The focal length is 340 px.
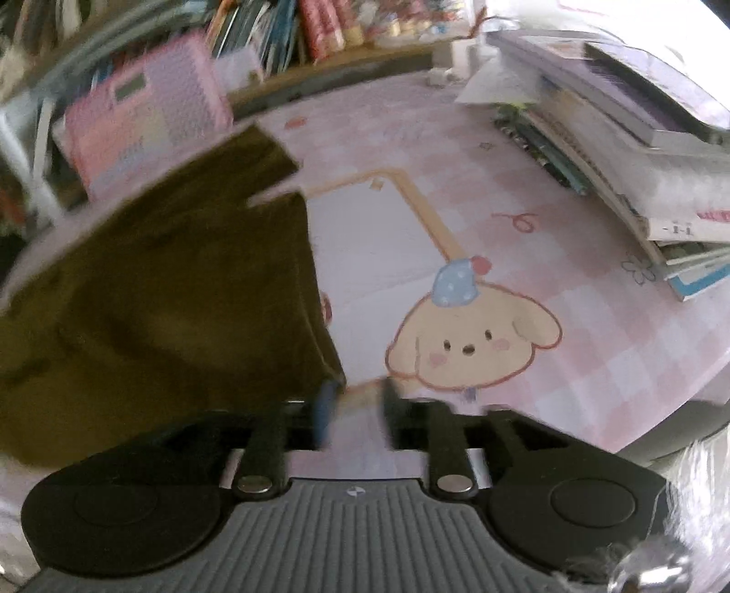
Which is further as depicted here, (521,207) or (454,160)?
(454,160)

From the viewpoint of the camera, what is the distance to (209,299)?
234mm

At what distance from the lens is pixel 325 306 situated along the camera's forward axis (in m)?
0.22

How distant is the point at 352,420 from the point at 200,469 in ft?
0.40

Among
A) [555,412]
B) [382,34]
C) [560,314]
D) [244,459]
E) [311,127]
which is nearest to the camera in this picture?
[244,459]

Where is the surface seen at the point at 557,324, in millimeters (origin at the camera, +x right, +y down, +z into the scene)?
(120, 12, 174)

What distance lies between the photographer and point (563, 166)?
24.7cm

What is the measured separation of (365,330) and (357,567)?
0.547ft

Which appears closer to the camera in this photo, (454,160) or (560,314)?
(560,314)

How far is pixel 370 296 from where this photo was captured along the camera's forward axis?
0.713ft

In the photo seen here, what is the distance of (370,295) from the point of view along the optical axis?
0.22 m

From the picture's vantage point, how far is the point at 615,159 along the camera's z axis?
14.0 cm

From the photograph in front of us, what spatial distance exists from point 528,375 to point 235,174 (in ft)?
1.09

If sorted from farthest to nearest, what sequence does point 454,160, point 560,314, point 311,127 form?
point 311,127 > point 454,160 > point 560,314

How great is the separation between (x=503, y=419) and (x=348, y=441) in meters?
0.10

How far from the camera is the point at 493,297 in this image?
7.71 inches

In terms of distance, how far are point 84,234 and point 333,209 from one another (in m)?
0.45

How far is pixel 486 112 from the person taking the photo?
347mm

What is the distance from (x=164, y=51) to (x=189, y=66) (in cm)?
6.7

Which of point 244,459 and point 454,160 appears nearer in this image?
point 244,459

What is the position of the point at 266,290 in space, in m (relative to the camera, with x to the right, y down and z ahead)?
(-0.059, -0.009, 0.227)

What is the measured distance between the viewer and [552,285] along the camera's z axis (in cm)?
19.0

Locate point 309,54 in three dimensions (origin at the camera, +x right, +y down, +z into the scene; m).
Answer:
(-0.084, -0.473, 0.518)
